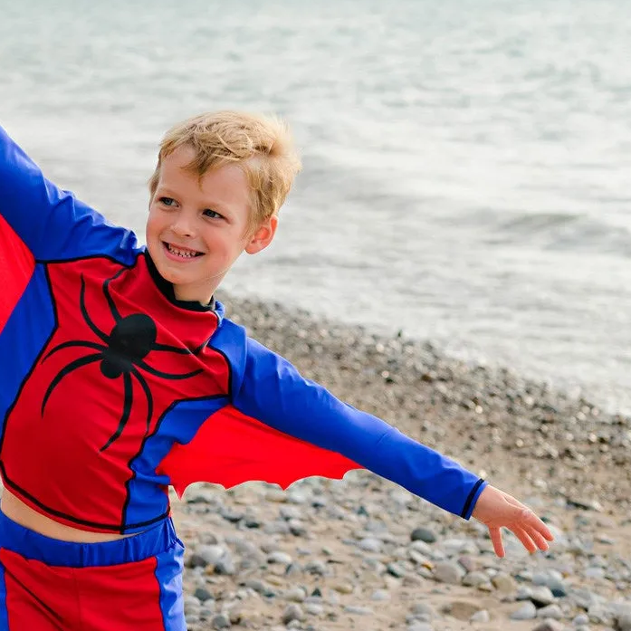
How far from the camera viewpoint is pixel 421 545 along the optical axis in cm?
675

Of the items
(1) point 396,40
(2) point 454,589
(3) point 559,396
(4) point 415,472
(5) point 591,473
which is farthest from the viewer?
(1) point 396,40

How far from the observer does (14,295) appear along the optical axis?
3383 mm

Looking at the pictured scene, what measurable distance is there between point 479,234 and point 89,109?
1467 centimetres

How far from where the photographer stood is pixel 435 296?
45.5 feet

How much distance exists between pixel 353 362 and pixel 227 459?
713 centimetres

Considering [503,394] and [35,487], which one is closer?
[35,487]

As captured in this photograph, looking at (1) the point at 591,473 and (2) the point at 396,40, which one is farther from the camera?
(2) the point at 396,40

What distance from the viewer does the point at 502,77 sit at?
3778 centimetres

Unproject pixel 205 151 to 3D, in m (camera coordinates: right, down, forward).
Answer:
(-0.26, -0.38, 3.11)

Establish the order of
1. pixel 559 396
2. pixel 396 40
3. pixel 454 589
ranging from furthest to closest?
pixel 396 40
pixel 559 396
pixel 454 589

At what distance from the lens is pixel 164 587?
321cm

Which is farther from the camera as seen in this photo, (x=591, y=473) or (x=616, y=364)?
(x=616, y=364)

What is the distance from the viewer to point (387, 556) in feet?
21.6

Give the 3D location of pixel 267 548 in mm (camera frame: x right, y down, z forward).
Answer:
(-233, 1134, 6448)

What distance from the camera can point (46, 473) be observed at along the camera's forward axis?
3133 millimetres

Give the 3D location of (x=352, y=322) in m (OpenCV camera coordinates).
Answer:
(0.34, 0.07, 12.30)

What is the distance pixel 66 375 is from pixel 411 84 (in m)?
33.1

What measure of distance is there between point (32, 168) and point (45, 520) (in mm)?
874

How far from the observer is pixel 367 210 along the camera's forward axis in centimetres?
1875

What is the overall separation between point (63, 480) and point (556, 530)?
15.0ft

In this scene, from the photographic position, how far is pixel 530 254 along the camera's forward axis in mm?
16090

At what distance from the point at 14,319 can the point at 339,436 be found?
2.81ft
